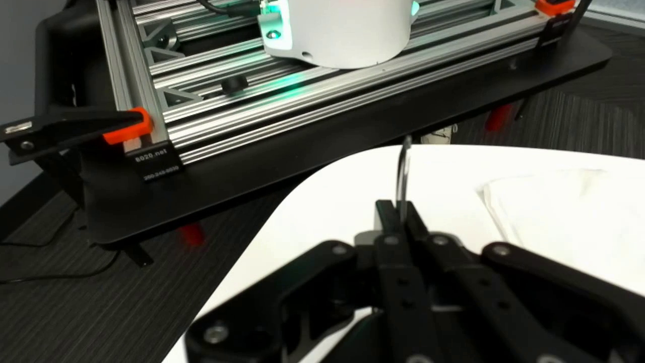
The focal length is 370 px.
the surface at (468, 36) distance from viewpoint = 16 in
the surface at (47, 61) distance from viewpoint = 15 in
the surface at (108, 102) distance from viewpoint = 16 in
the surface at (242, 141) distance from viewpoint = 14 in
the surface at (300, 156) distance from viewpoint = 14 in
